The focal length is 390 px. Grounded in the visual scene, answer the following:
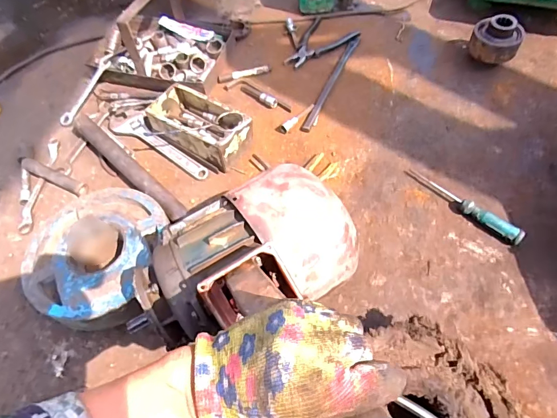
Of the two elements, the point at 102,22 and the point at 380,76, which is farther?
the point at 102,22

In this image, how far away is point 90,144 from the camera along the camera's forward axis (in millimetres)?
838

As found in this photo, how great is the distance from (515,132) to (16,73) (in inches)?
46.10

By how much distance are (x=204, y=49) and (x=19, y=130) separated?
1.522ft

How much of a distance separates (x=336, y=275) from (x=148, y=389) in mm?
311

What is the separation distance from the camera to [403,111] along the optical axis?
85.4 centimetres

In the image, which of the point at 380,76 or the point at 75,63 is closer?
the point at 380,76

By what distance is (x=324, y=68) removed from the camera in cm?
93.6

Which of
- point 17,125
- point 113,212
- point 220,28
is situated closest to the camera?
point 113,212

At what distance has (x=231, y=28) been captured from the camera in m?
0.99

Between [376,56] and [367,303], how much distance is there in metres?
0.61

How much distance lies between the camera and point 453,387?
50.0cm

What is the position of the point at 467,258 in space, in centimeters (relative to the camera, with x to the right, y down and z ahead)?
(31.9, 8.4, 66.0)

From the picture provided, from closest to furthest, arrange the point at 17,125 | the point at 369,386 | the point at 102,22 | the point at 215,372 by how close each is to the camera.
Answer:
the point at 369,386, the point at 215,372, the point at 17,125, the point at 102,22

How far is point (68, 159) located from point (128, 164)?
166 mm

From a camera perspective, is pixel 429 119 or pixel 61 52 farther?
pixel 61 52

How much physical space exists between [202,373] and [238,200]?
0.937 ft

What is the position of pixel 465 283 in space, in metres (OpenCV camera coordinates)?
(0.304, 0.122, 0.637)

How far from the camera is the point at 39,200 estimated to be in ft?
2.58

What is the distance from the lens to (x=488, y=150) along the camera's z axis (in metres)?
0.77

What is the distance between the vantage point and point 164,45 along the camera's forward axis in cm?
97.2

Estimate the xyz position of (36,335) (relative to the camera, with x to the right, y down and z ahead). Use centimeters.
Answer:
(-40.0, 20.9, 64.6)

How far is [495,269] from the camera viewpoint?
2.128ft
